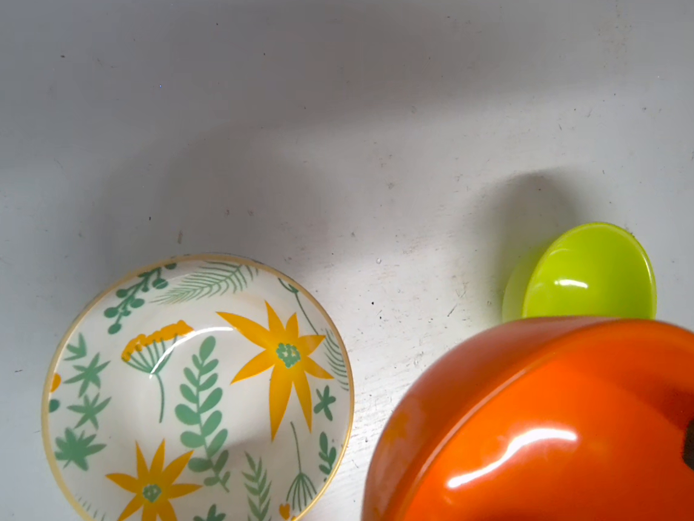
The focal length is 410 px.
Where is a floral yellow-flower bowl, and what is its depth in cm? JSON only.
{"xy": [199, 390], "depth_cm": 21.1}
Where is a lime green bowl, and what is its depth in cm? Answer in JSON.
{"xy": [587, 276], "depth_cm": 30.4}
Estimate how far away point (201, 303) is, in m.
0.197
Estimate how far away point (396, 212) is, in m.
0.281
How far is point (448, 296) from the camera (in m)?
0.301
